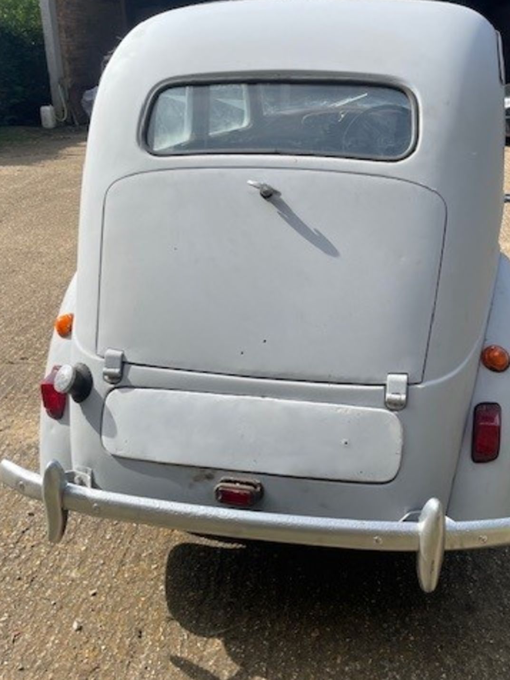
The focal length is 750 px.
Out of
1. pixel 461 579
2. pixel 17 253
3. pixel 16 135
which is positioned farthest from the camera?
pixel 16 135

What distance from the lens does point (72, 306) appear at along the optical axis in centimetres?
311

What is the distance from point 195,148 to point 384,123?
2.25ft

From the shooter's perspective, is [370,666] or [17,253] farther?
[17,253]

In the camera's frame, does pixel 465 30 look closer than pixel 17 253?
Yes

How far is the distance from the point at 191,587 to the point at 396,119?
1.91m

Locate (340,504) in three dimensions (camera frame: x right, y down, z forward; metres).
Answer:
(0.27, 0.52, 2.40)

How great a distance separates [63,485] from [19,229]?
19.9 ft

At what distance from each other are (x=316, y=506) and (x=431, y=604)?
0.76 m

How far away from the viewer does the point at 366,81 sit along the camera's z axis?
8.71 ft

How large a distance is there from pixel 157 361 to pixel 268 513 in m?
0.62

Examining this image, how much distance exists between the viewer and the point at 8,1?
1615 cm

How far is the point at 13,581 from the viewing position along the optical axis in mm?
2935

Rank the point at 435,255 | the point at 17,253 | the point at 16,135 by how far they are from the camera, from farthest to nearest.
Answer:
1. the point at 16,135
2. the point at 17,253
3. the point at 435,255

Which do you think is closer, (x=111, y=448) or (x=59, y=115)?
(x=111, y=448)

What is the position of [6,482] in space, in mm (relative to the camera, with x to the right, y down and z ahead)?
(-853, 487, 2611)

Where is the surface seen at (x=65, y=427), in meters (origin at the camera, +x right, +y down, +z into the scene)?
(-0.69, 0.32, 2.76)

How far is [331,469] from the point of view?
238cm

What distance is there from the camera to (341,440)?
2.38m

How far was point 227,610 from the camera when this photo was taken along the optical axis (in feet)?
9.24

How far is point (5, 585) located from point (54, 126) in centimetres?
1434

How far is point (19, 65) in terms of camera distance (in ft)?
52.5

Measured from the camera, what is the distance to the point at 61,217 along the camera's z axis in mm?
8363
